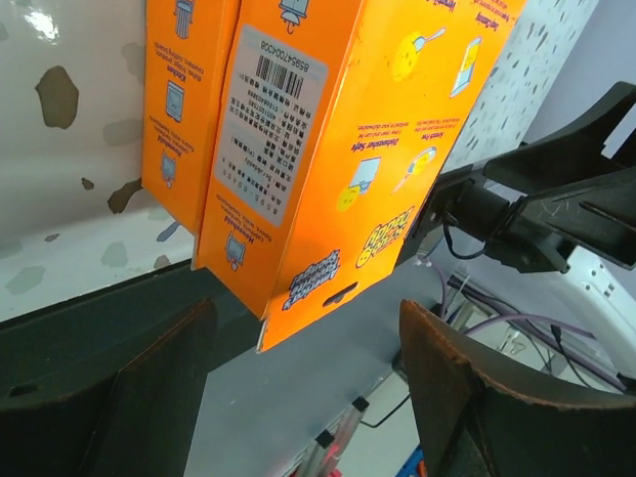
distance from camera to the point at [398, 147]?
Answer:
roughly 0.142 m
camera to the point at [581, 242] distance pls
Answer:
roughly 0.253 m
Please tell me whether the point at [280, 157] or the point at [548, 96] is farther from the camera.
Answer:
the point at [548, 96]
